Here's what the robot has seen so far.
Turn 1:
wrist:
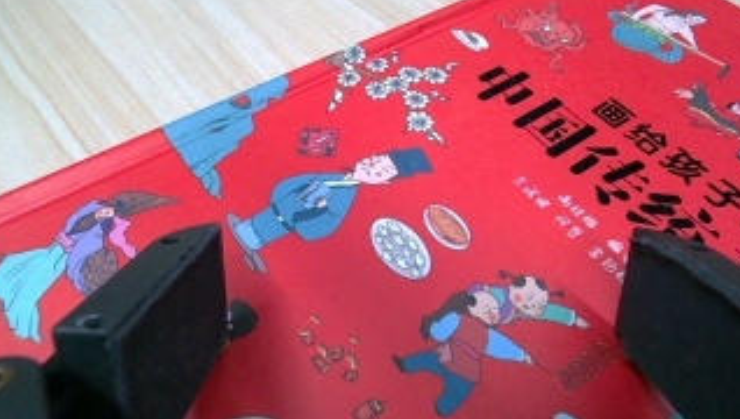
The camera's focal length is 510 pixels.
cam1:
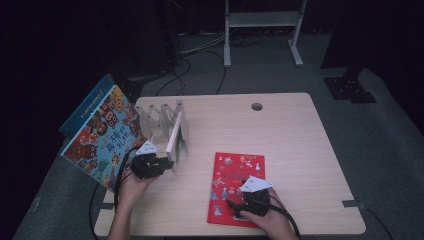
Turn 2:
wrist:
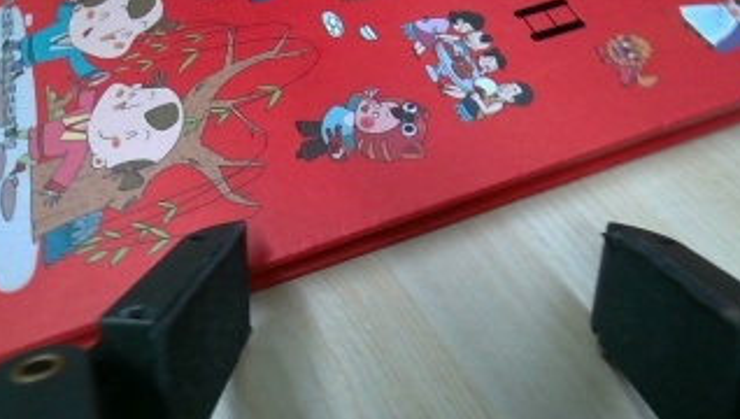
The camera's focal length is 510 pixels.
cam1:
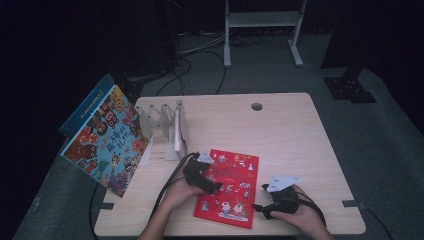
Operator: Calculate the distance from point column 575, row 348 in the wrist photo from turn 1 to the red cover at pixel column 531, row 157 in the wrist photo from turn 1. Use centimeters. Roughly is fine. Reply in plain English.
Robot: Somewhere around 5 cm.
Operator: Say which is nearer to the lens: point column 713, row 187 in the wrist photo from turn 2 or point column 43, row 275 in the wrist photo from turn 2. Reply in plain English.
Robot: Point column 43, row 275 in the wrist photo from turn 2 is closer.
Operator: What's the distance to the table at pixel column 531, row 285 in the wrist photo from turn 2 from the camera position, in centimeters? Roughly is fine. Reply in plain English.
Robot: Close to 11 cm.
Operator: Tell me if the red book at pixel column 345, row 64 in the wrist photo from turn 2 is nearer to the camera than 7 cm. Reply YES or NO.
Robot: NO
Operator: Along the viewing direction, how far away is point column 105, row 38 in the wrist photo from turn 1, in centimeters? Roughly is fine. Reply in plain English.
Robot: 17 cm, roughly.
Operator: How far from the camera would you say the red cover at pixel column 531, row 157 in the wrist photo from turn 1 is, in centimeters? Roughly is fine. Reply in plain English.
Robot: Maybe 13 cm.
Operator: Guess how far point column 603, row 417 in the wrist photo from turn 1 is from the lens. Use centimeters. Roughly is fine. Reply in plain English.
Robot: It's about 9 cm away.
